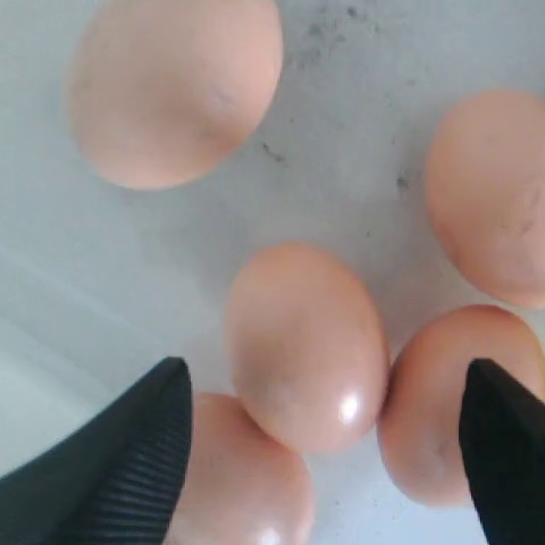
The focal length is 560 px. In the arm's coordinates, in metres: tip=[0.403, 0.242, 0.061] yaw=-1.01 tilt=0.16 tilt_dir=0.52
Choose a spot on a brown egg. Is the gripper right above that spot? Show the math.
Brown egg: pixel (420, 417)
Where the gripper would land: (330, 375)
Error right in the picture ≈ 0.022 m
Error up in the picture ≈ -0.012 m
Picture right, in the arm's axes = (cos(yaw), sin(yaw)) = (cos(-1.01), sin(-1.01)) = (0.532, -0.847)
Picture up, in the arm's axes = (-sin(yaw), cos(yaw)) = (0.847, 0.532)
Move = error right · picture right + error up · picture up = 0.022 · (0.532, -0.847) + (-0.012) · (0.847, 0.532) = (0.002, -0.025) m
Goal = tip + move = (0.403, 0.242) + (0.002, -0.025) = (0.405, 0.217) m
Distance to move = √(0.002² + (-0.025)²) = 0.025 m
Lined up (within 0.02 m)? 0.025 ≥ 0.02, so no
